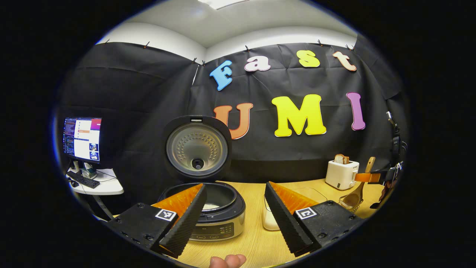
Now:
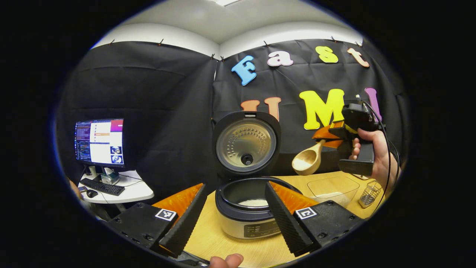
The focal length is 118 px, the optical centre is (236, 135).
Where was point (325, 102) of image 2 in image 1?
[299, 108]
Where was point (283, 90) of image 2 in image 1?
[256, 96]
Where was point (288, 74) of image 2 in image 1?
[263, 79]
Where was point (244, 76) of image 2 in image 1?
[220, 81]
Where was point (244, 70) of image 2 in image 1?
[221, 75]
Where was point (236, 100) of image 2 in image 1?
[210, 105]
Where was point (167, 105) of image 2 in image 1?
[144, 107]
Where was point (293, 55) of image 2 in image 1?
[271, 60]
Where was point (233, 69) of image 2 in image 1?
[211, 74]
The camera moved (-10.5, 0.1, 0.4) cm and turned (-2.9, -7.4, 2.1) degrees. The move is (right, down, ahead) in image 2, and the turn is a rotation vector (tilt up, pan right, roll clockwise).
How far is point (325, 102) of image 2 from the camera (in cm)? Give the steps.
Match in image 1: (299, 108)
Lens distortion: too large to triangulate
Depth by eye ≈ 55.9 cm
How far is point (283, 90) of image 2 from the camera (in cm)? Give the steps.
Match in image 1: (256, 96)
Lens distortion: too large to triangulate
Depth by eye ≈ 73.2 cm
